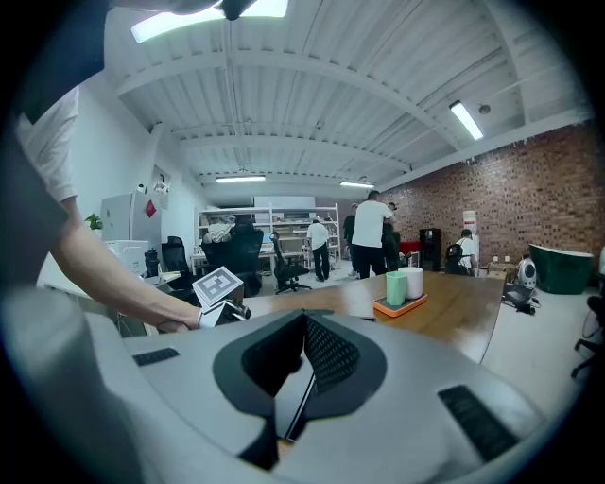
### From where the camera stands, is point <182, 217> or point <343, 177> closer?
Point <182, 217>

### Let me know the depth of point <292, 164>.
10.8 feet

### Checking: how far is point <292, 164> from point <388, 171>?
9.1 feet

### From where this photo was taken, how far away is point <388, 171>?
11.8 feet

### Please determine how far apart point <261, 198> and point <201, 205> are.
5.7 feet

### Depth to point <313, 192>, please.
13.4 feet

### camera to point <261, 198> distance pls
12.5 feet

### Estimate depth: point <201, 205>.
11.5 feet

